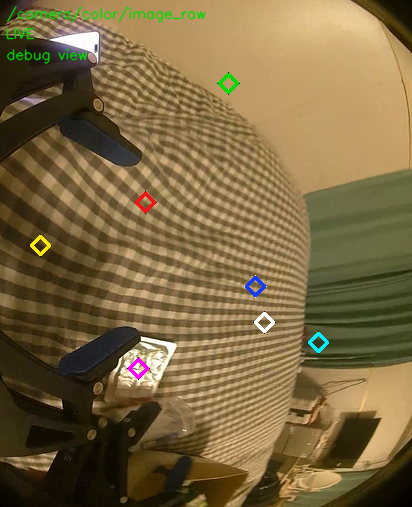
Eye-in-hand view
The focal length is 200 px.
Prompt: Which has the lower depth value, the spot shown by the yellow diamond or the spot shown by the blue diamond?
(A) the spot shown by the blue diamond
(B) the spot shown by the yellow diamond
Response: B

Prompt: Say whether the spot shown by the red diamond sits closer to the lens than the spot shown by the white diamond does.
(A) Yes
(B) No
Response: A

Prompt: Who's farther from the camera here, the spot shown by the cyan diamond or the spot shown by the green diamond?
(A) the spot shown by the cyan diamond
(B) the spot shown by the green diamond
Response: A

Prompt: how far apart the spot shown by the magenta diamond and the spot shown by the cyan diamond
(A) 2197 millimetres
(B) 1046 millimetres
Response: A

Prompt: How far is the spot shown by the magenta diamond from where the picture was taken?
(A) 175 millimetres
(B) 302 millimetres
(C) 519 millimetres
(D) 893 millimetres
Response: A

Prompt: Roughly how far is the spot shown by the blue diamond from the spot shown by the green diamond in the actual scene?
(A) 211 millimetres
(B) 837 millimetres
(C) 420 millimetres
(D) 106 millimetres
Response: C

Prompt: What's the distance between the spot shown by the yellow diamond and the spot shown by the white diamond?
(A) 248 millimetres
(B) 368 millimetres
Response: B

